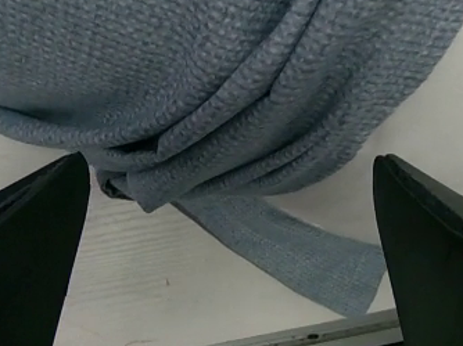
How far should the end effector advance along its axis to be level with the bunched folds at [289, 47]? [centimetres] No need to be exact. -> Roughly 2 cm.
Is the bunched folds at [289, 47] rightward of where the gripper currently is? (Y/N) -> Y
